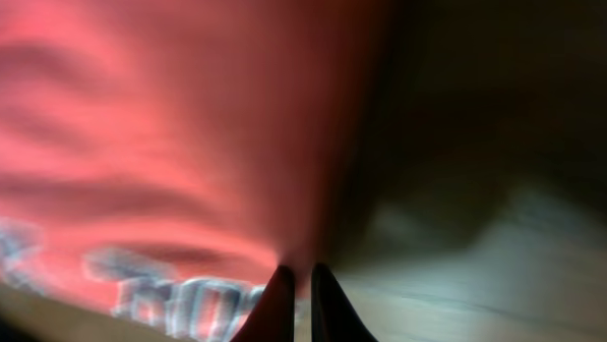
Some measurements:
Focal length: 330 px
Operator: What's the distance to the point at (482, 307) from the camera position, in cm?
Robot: Roughly 8.2 cm.
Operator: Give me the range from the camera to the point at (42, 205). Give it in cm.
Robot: Roughly 14.1 cm from the viewpoint.
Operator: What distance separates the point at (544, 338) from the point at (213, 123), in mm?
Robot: It's about 101 mm.
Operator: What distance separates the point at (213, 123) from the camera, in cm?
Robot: Depth: 9.5 cm.
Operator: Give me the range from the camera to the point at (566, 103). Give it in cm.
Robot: Around 5.5 cm.
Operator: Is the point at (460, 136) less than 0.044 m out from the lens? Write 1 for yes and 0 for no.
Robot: 0
